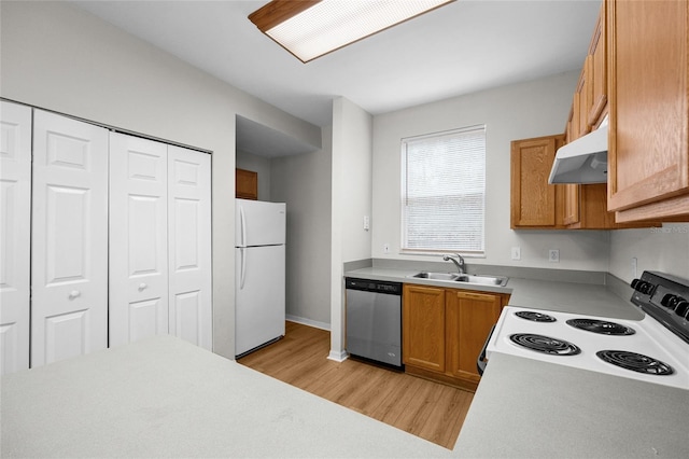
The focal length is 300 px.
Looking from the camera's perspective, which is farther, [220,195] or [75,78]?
[220,195]

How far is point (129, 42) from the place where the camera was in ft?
6.81

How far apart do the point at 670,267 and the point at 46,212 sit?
10.6 ft

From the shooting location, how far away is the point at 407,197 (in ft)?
11.2

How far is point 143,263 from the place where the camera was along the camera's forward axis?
2.17 m

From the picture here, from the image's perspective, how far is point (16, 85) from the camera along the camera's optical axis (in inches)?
63.1

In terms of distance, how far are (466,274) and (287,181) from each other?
278 cm

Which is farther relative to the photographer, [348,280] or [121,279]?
[348,280]

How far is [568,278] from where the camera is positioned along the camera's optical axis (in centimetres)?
252

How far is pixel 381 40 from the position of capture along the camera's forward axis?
215 centimetres

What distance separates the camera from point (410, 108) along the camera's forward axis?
10.9 ft

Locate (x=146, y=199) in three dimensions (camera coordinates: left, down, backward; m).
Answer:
(1.46, -0.22, -2.19)

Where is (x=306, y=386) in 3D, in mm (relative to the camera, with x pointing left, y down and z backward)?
(325, 1332, -2512)

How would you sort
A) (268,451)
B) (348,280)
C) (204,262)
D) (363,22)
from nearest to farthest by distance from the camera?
1. (268,451)
2. (363,22)
3. (204,262)
4. (348,280)

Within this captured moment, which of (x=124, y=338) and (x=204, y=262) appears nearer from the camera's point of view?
(x=124, y=338)

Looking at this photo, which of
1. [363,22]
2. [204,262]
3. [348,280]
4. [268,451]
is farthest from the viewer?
[348,280]

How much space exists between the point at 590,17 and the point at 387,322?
8.83 ft

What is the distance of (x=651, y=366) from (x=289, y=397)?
1132mm

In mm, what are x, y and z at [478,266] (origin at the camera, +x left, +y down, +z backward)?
(-1330, 369, -2932)

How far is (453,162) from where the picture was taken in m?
3.14

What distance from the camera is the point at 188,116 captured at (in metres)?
2.44

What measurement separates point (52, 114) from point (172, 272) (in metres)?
1.23

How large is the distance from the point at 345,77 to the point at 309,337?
9.68 feet
